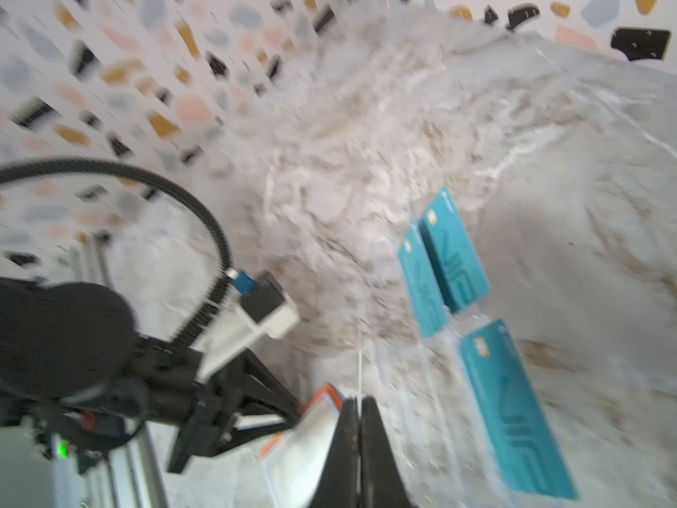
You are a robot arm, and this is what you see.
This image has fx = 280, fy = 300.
Do you think point [490, 248] or point [209, 117] is closer to the camera?
Answer: point [490, 248]
Do you think point [451, 393] or point [31, 186] is closer to the camera?
Answer: point [451, 393]
Do you think point [323, 352] or point [480, 341] is closer to the camera?
Answer: point [480, 341]
How far off is point [343, 331] from whoever took this picture? Answer in mm.
Answer: 322
dist point [480, 341] to point [451, 393]? Answer in mm.
Answer: 97
need distance point [490, 248] to point [31, 186]
Answer in mm.
Answer: 737
